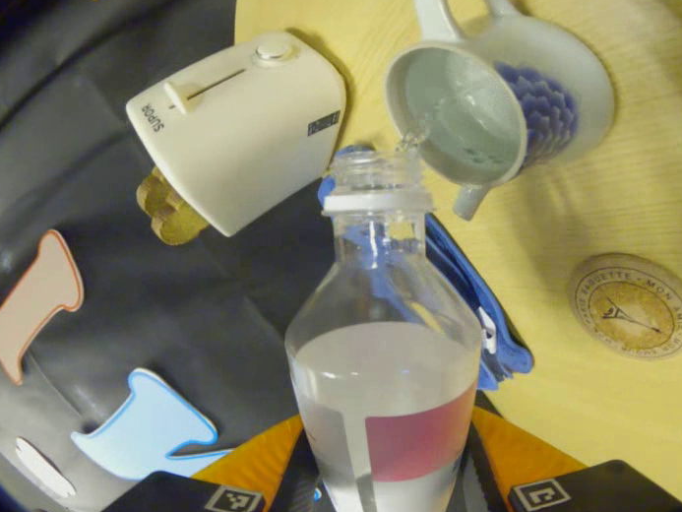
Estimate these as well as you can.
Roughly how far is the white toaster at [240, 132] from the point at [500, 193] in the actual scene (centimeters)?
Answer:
21.2
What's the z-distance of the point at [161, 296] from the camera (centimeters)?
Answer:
38.1
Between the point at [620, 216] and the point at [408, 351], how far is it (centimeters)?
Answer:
16.5
